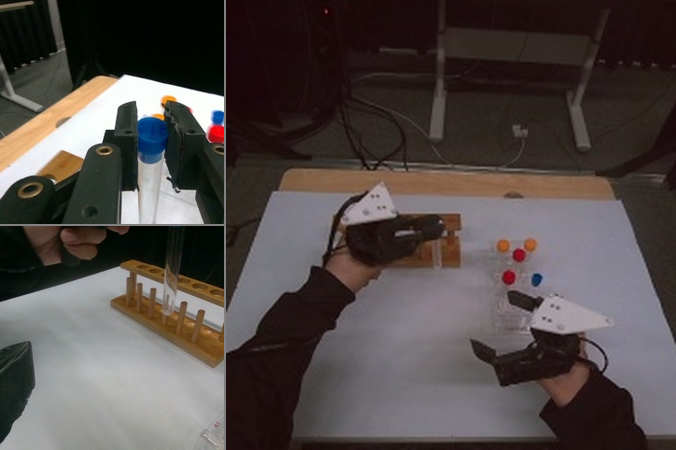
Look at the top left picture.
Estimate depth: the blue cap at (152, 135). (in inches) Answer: It's roughly 3.5in from the lens.
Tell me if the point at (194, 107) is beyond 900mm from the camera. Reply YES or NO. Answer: NO
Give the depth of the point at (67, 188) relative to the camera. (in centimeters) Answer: Depth: 6.8cm.
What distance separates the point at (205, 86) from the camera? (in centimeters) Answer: Close to 102.7cm.
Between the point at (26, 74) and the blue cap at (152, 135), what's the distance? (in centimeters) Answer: ~226.8cm
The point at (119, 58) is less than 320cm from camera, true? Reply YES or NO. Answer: YES
